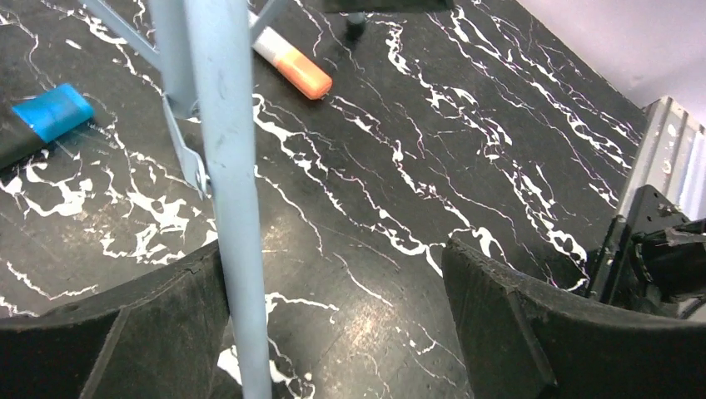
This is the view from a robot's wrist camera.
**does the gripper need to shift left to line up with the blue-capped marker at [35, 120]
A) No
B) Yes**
B) Yes

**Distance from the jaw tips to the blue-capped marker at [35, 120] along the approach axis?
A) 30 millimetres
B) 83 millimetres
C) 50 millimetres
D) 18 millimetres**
B) 83 millimetres

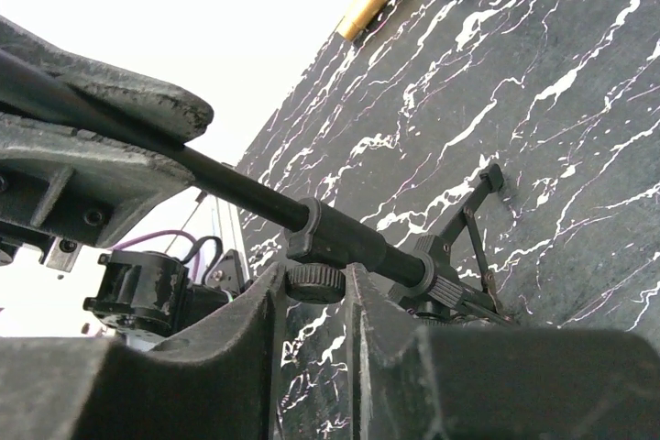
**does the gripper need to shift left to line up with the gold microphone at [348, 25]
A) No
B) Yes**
A) No

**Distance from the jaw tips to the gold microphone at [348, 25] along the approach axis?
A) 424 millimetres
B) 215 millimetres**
A) 424 millimetres

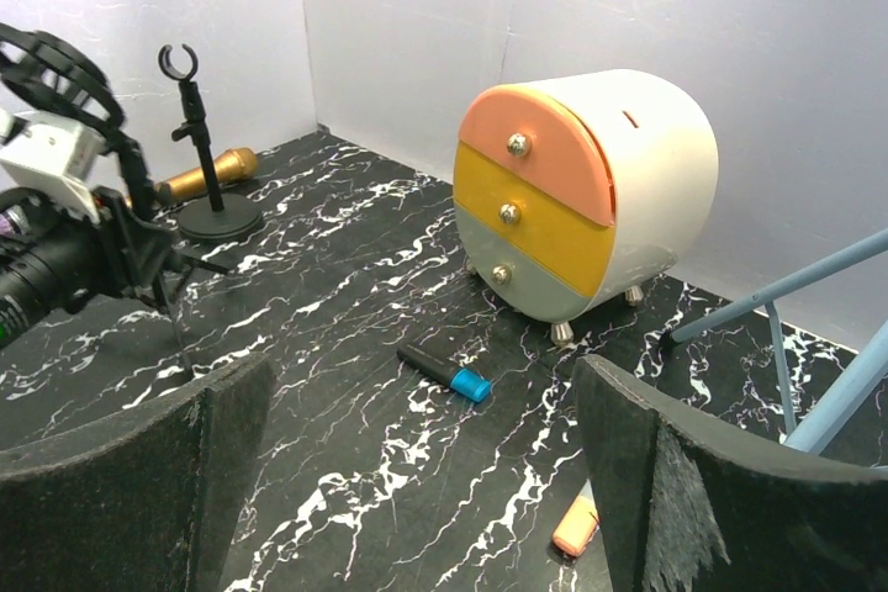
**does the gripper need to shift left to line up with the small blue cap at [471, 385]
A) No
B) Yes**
A) No

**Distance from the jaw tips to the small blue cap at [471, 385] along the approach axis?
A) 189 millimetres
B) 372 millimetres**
A) 189 millimetres

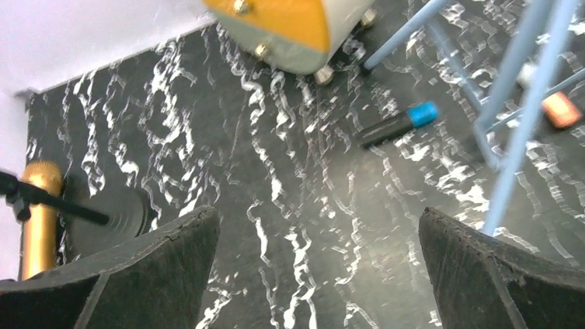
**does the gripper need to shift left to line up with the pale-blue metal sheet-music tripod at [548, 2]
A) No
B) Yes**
A) No

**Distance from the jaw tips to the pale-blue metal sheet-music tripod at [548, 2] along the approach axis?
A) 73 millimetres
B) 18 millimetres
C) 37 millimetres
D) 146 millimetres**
D) 146 millimetres

